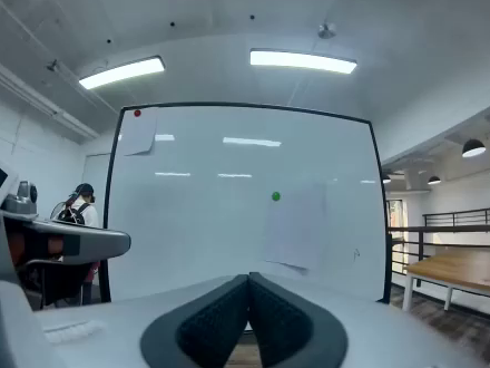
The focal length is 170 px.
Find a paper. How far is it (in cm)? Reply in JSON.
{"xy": [296, 223], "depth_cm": 58.0}
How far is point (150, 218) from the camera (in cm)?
52.9
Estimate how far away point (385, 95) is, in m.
2.257
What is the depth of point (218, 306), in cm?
7.0
